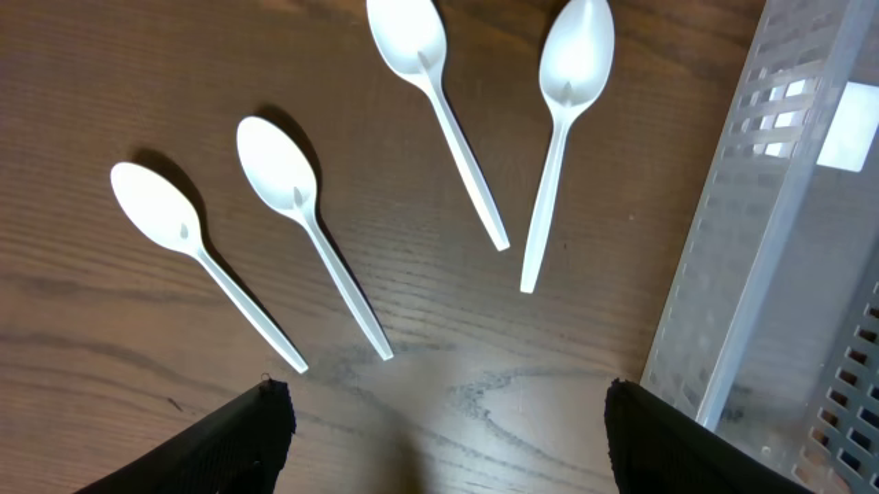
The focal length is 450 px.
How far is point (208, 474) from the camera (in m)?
0.069
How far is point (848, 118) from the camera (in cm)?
24.3
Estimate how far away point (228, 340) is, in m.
0.296
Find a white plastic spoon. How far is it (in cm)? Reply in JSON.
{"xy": [157, 206], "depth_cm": 27.0}
